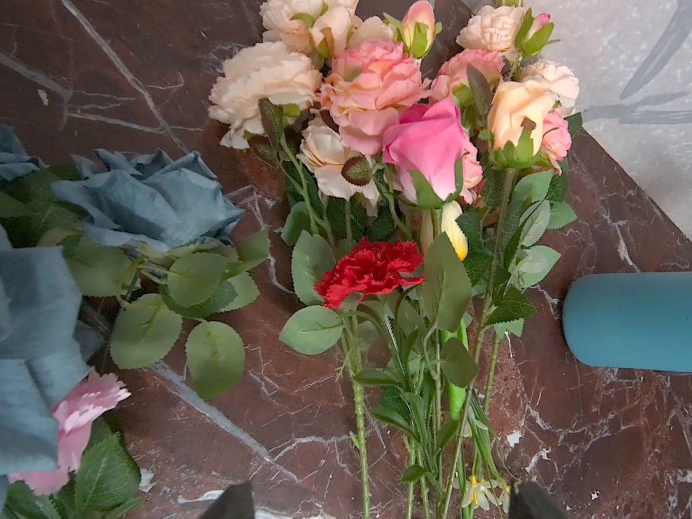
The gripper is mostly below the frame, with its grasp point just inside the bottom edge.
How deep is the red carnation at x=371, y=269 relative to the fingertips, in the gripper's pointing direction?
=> 15 cm
